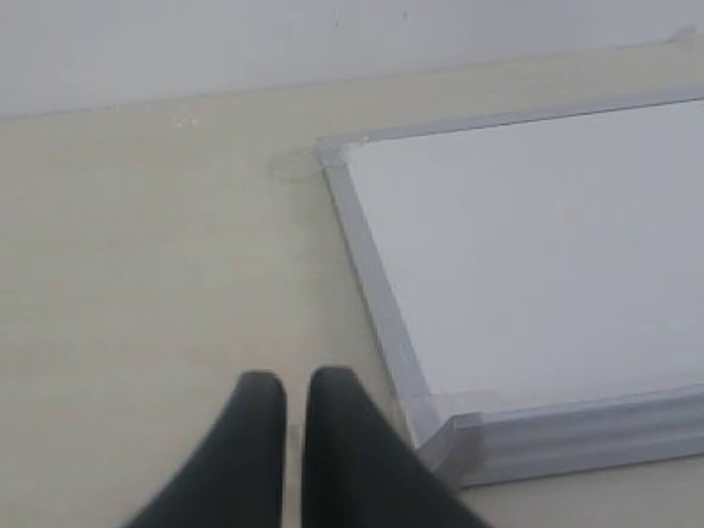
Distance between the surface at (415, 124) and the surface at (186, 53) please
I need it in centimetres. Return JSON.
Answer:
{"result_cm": 18.7}
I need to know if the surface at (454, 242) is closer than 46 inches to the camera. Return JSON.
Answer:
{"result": true}
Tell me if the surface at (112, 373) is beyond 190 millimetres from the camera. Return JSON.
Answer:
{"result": true}
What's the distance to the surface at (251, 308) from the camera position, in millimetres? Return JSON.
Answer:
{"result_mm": 449}
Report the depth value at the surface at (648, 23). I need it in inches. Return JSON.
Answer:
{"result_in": 27.6}
